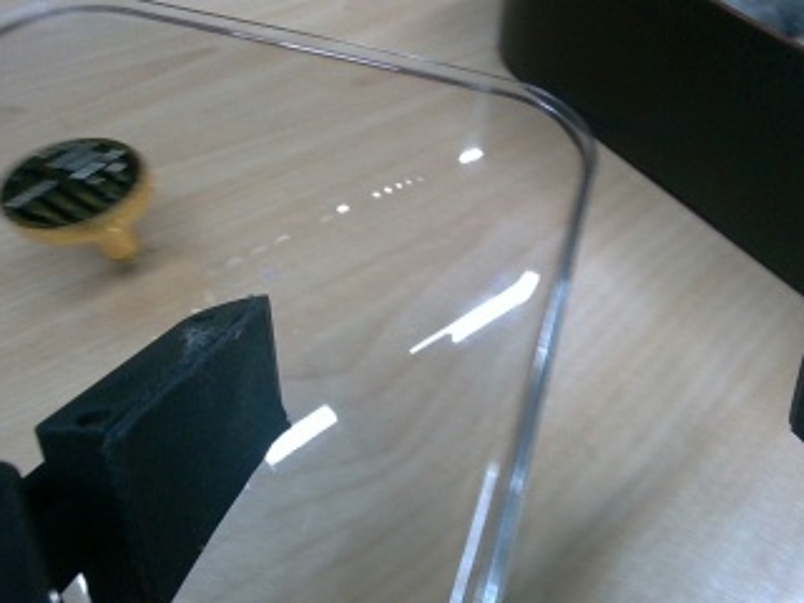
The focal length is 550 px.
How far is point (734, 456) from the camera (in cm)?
14.0
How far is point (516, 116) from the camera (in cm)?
21.4
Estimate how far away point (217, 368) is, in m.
0.069
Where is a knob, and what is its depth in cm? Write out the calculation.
Location: (74, 192)
Edges: (6, 171), (144, 208)
Size in the image = sqrt((144 - 6)^2 + (208 - 171)^2) = 143 px
True size ≈ 3.4 cm
Distance = focal length * true size / size in the image = 550 * 3.4 / 143 = 13.1 cm
